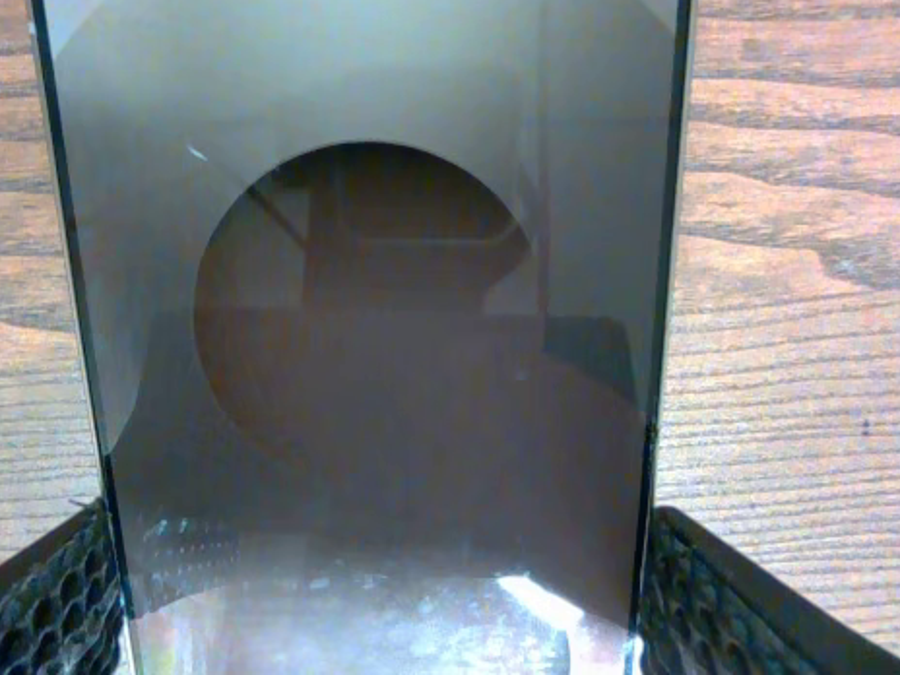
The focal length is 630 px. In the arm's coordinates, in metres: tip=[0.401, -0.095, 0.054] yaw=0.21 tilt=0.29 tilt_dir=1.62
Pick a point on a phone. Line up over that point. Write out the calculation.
Phone: pixel (322, 501)
Where the gripper would land: (354, 421)
Offset right in the image ≈ -0.006 m
Offset up in the image ≈ 0.009 m (measured parallel to the ground, though from here the point appears below the landing spot)
Image right, in the arm's axes = (cos(yaw), sin(yaw)) = (cos(0.21), sin(0.21)) = (0.978, 0.208)
Image up, in the arm's axes = (-sin(yaw), cos(yaw)) = (-0.208, 0.978)
Move = offset right × image right + offset up × image up = -0.006 × (0.978, 0.208) + 0.009 × (-0.208, 0.978) = (-0.008, 0.008) m
New position = tip + move = (0.401, -0.095) + (-0.008, 0.008) = (0.393, -0.087) m
Length of the move = √((-0.008)² + 0.008²) = 0.011 m
Lined up before the move (within 0.02 m)? 0.011 < 0.02, so yes
